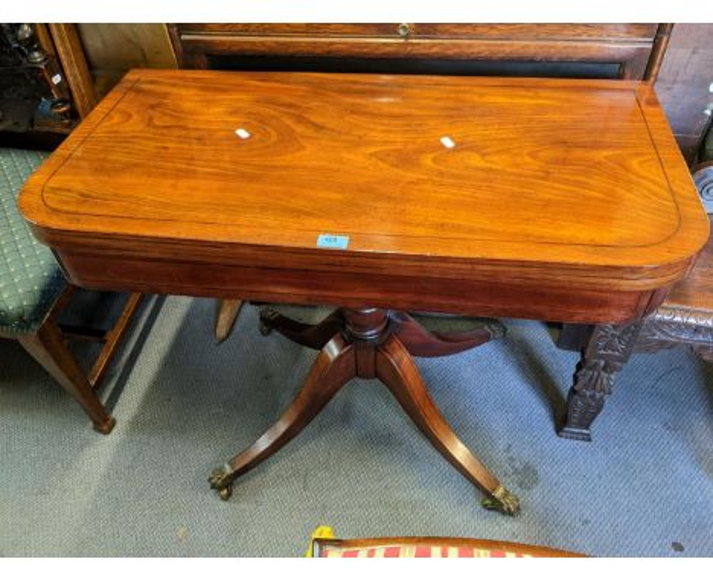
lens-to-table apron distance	1.1 metres.
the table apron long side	0.8 metres.
